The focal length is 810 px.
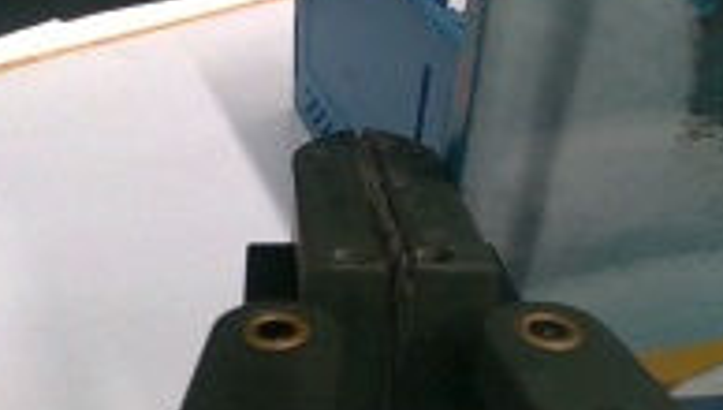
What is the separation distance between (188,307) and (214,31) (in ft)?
0.469

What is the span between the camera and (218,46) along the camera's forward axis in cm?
32.3

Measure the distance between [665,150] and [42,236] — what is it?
20.3cm

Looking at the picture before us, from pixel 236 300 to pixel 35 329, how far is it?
0.057 m

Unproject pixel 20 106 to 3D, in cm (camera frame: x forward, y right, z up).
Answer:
(29.0, -12.7, 3.7)

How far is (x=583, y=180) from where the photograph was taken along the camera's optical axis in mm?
88

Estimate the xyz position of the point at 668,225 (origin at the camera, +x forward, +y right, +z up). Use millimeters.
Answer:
(102, 37, -2)

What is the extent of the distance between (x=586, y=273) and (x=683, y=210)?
14 millimetres

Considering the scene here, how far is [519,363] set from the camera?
65 mm

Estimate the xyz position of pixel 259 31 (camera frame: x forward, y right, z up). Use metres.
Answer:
(0.332, -0.043, 0.072)

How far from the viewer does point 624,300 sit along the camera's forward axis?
110 mm

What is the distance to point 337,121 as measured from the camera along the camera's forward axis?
25.8 cm

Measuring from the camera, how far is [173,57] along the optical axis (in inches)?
12.45

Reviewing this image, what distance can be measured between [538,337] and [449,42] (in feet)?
0.386

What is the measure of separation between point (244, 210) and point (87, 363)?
7.0 centimetres

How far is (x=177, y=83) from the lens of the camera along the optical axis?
303mm

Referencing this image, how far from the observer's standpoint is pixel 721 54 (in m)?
0.086

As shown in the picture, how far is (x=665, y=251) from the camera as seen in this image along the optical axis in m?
0.105
